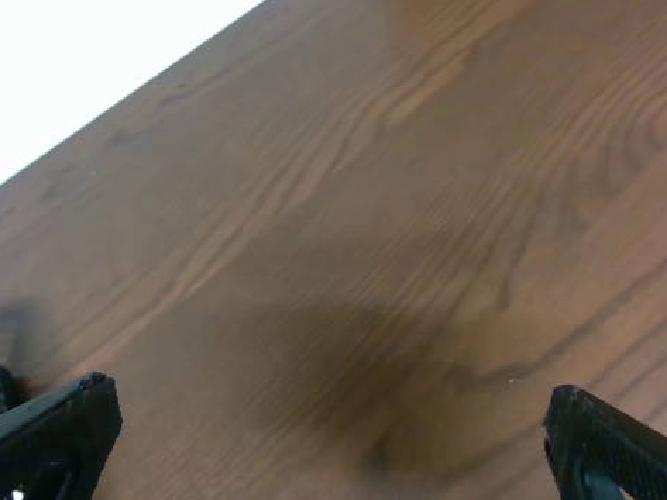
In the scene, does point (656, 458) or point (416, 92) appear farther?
point (416, 92)

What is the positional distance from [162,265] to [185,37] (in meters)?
0.362

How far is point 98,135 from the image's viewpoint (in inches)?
21.34

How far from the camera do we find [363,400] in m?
0.269

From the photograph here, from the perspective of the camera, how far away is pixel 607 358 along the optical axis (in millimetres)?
245

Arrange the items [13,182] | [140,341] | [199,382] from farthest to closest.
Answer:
[13,182], [140,341], [199,382]

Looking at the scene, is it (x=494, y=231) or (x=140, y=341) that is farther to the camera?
(x=140, y=341)

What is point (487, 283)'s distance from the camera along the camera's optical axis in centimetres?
29.0

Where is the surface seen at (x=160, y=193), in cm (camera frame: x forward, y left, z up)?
(44.0, 16.8, 5.5)

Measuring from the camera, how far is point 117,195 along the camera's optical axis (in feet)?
1.511

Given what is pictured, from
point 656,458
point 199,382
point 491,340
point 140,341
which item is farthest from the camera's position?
point 140,341

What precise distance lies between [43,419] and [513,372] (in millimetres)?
236

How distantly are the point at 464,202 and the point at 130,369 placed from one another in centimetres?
27.1

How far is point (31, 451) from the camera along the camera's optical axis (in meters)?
0.070

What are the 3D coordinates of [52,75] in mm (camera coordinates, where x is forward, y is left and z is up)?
(521, 325, 203)

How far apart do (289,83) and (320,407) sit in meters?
0.349

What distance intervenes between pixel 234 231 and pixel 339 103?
165mm

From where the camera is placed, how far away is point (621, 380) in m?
0.237

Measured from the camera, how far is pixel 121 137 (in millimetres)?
523

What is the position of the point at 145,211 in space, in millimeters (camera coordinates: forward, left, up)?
(430, 177, 36)

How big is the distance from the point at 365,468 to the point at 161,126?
42.7cm

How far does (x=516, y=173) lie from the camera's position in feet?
1.091
